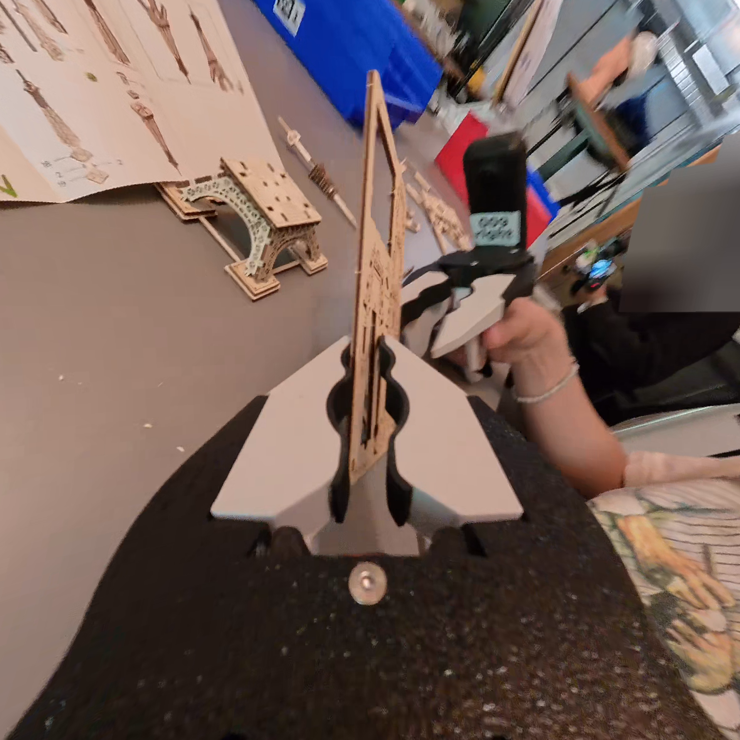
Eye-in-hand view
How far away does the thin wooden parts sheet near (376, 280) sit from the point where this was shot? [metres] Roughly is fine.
0.14 m
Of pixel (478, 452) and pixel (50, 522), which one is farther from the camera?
Pixel (50, 522)
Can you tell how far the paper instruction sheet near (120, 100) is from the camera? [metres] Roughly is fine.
0.16 m
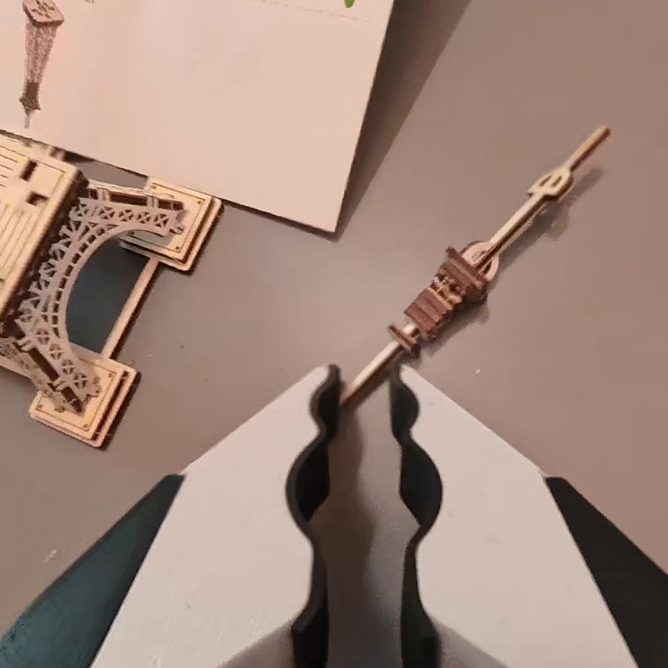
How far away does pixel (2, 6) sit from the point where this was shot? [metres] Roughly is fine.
0.20 m
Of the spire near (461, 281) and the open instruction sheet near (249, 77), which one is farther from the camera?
The open instruction sheet
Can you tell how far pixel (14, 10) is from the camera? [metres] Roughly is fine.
0.19 m
